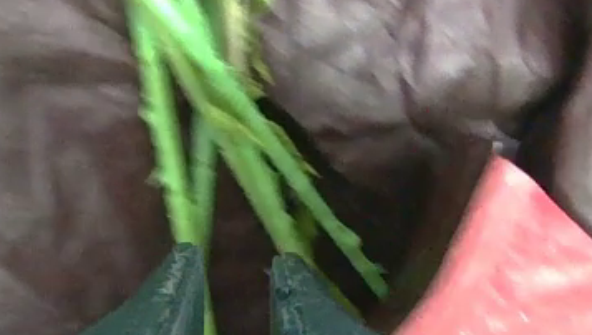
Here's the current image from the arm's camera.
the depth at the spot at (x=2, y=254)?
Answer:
I'd estimate 6.8 in.
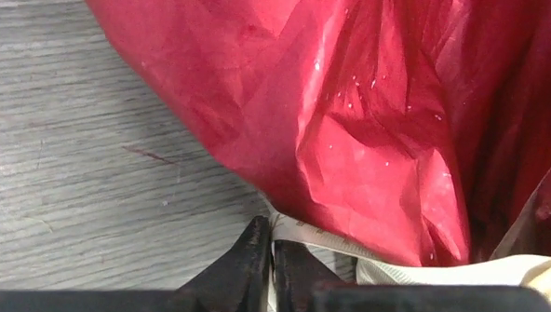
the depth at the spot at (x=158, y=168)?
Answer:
I'd estimate 5.3 in.
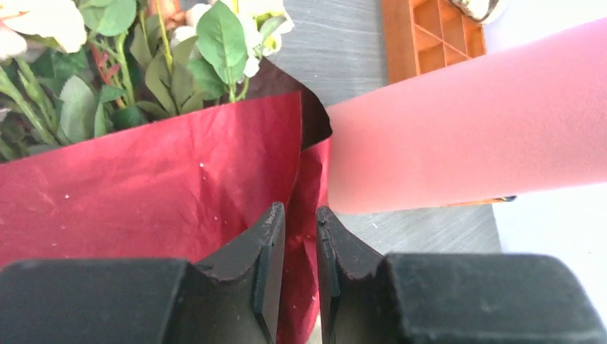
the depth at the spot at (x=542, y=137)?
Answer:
I'd estimate 6.8 in.
